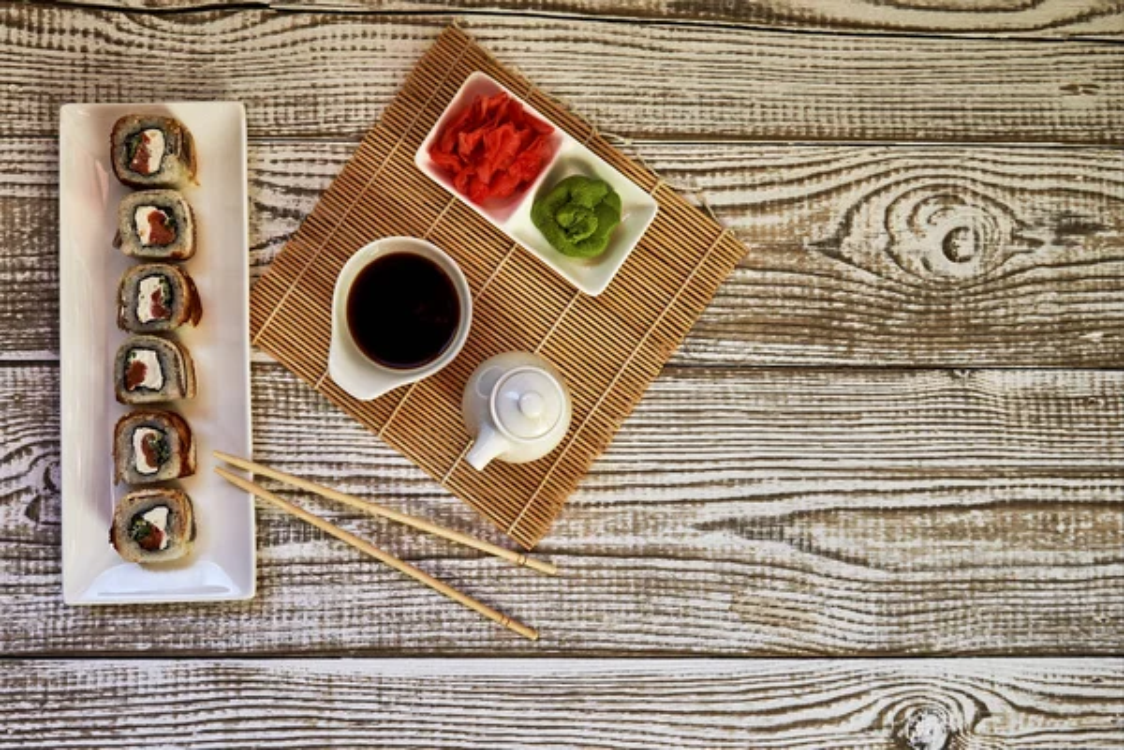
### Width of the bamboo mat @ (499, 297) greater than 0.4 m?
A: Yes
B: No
B

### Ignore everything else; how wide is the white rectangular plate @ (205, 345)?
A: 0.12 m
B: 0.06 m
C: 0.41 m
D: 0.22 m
A

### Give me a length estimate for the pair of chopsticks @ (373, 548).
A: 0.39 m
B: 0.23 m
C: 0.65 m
B

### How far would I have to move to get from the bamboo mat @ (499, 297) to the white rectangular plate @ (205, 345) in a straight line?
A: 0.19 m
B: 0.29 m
A

